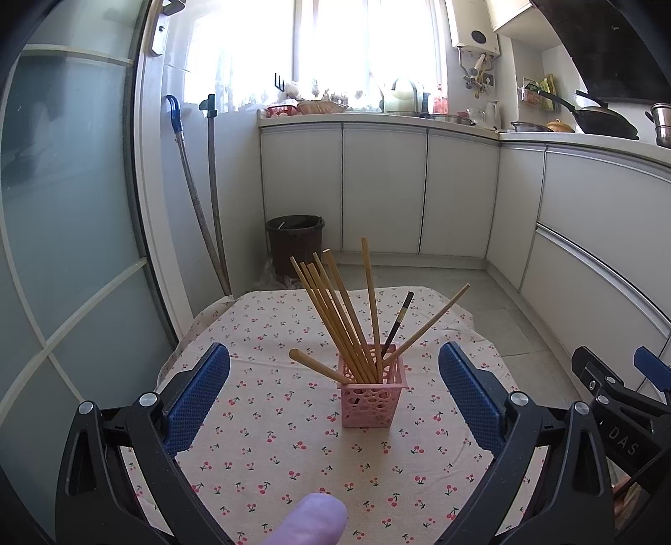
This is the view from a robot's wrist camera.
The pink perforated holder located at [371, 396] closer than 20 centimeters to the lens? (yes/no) No
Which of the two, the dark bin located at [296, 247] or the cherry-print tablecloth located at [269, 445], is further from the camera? dark bin
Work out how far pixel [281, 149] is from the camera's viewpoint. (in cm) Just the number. 111.6
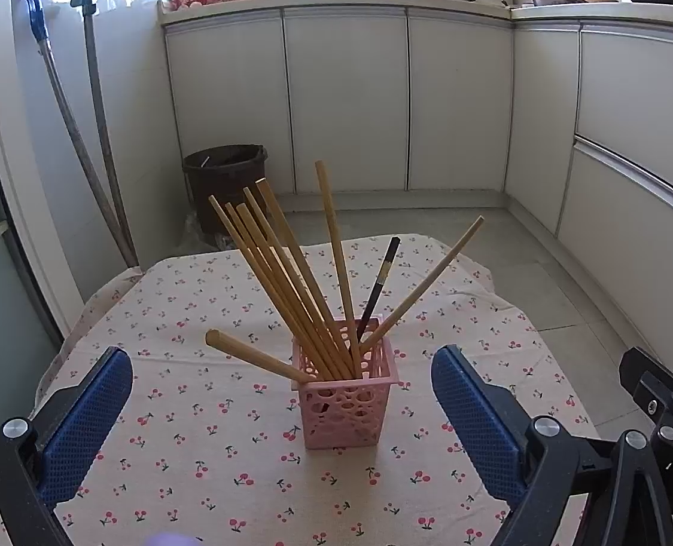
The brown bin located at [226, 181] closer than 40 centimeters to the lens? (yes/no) No
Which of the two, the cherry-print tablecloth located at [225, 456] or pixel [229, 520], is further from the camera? cherry-print tablecloth located at [225, 456]
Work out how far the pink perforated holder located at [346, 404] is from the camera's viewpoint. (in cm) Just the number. 26.9
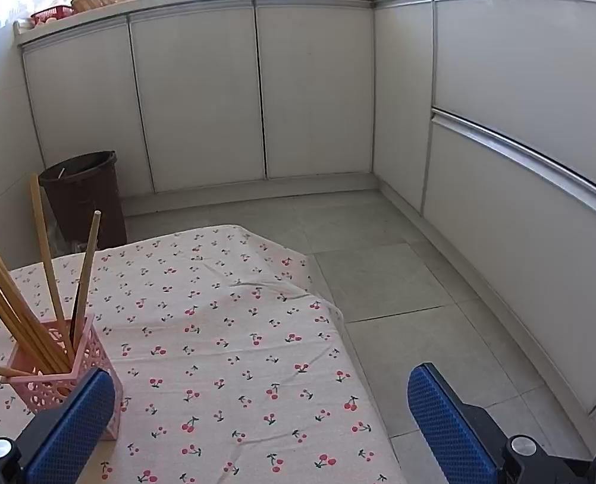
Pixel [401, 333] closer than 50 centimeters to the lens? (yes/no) No
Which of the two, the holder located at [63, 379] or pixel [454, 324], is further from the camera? pixel [454, 324]
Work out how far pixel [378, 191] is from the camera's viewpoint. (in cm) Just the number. 140.6
